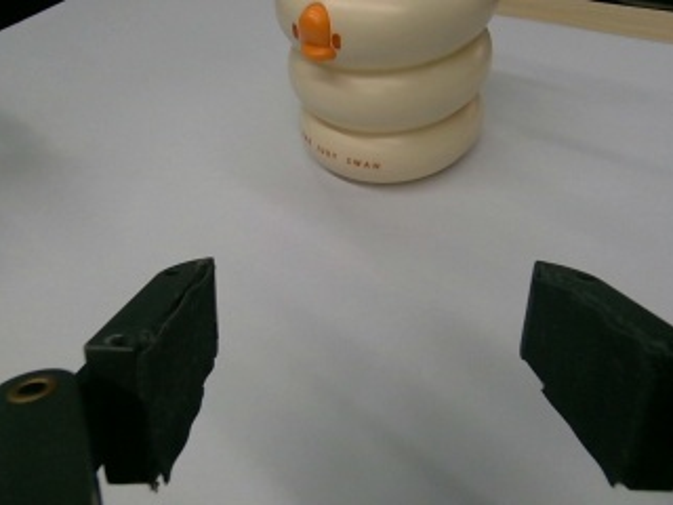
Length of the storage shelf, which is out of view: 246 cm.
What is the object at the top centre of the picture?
A cream ringed object with an orange beak

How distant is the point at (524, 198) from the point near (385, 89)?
The vector from the point near (385, 89) to the point at (524, 198) has a length of 8.7 centimeters.

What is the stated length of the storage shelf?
246 cm

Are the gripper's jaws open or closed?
The gripper's jaws are open.

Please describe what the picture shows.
A cream-coloured, ringed object with an orange beak stands on a pale surface, with two dark gripper fingers in the foreground.

